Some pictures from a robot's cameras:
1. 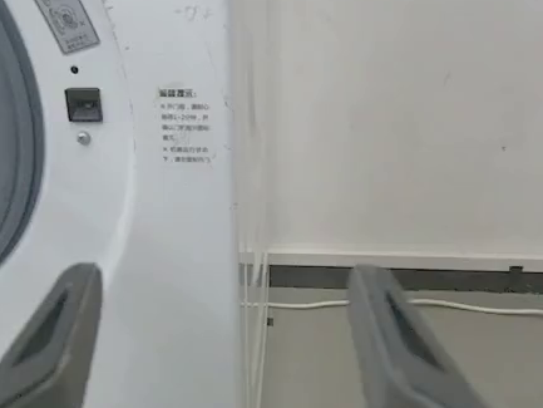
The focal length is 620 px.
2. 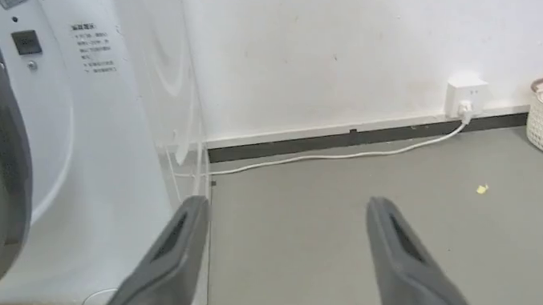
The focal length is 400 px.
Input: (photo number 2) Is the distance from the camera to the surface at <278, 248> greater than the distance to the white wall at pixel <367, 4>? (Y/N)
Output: N
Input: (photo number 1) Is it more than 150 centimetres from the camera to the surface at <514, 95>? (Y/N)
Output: N
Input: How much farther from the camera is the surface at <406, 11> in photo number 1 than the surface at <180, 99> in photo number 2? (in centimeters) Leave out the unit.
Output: 20.3
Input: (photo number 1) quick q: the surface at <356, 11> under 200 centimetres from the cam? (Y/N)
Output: Y
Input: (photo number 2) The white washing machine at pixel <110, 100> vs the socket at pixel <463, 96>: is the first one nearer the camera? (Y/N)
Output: Y
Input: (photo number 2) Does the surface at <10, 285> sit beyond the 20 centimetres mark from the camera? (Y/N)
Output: Y
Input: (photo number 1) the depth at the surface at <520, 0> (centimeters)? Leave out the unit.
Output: 86.4
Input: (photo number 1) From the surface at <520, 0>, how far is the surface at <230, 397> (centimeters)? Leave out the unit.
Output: 68.4
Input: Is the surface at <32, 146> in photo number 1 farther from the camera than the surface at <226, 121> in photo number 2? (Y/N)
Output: N
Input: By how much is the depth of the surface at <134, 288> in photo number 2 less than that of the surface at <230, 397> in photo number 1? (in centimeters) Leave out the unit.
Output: 38.2
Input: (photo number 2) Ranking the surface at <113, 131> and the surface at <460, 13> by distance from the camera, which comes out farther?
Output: surface at <460, 13>
